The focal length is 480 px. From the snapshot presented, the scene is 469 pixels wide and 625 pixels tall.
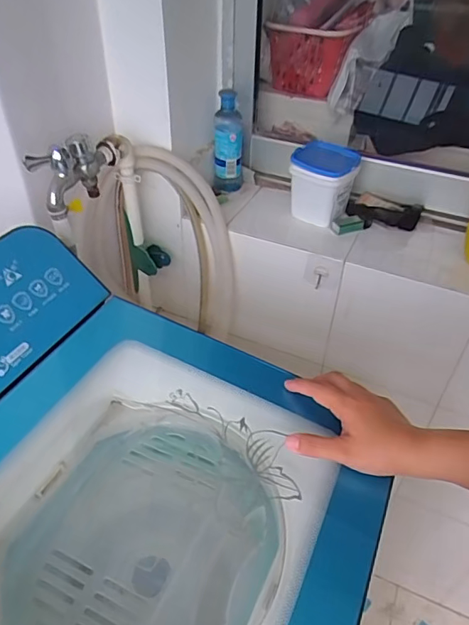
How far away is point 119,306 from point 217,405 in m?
0.176

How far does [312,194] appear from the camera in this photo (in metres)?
0.761

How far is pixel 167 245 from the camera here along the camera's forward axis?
84.5 centimetres

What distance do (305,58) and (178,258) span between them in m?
0.419

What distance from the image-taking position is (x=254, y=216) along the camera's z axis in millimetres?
825

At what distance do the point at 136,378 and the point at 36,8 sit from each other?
0.583 meters

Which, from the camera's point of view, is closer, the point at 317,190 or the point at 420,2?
the point at 317,190

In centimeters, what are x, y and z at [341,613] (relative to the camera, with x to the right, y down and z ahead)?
(9.0, 25.2, 40.2)

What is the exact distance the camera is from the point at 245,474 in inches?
20.14

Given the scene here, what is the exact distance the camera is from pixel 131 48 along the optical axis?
0.681m

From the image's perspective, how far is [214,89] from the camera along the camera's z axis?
2.705 feet

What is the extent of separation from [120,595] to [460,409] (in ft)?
1.996

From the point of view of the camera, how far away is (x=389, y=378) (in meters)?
0.822

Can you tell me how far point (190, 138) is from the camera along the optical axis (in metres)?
0.942

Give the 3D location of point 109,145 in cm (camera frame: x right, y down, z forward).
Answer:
(-17.2, -23.0, 66.3)

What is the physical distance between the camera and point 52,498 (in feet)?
1.609

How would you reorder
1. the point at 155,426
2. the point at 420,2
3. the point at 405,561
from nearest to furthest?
1. the point at 155,426
2. the point at 405,561
3. the point at 420,2

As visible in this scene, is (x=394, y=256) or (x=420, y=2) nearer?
(x=394, y=256)

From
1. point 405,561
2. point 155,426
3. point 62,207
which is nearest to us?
point 155,426

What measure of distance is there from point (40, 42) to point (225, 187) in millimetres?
369

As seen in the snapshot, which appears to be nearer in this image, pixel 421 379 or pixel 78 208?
pixel 78 208

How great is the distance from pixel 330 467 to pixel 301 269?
35.9cm

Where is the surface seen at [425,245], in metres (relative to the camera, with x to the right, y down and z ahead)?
(0.314, -0.111, 0.790)
